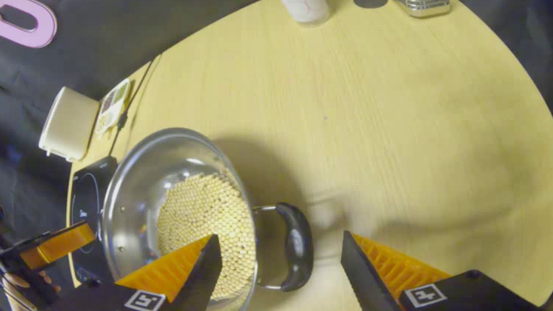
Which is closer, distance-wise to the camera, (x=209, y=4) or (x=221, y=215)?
(x=221, y=215)

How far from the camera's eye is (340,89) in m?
0.25

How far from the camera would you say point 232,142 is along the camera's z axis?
0.30 metres

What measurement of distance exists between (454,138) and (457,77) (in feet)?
0.27

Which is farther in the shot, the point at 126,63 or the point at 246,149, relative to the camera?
the point at 126,63

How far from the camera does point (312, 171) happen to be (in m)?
0.24

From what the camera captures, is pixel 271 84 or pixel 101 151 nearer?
pixel 271 84

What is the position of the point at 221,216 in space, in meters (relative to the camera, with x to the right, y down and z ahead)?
(-0.066, 0.085, 0.275)

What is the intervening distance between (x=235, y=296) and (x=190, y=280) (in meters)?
0.19

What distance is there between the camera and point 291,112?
275 millimetres

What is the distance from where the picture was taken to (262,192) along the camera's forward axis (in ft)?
0.86

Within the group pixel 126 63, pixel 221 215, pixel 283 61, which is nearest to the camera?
pixel 221 215

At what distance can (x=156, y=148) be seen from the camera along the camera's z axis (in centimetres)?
27.4

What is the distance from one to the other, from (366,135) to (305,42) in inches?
7.19

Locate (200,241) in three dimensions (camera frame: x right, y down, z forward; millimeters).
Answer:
(-46, 61, 133)

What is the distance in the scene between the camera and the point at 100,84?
54.4cm

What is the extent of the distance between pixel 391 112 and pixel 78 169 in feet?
2.83

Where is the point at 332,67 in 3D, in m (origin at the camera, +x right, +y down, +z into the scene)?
(0.068, -0.122, 0.267)

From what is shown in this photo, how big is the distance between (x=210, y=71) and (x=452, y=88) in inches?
14.44

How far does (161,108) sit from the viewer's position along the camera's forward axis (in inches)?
16.48

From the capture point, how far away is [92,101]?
58.9 cm

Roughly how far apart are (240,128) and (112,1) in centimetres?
42.9

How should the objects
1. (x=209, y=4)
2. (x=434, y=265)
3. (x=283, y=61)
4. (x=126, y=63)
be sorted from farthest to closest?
(x=126, y=63)
(x=209, y=4)
(x=283, y=61)
(x=434, y=265)
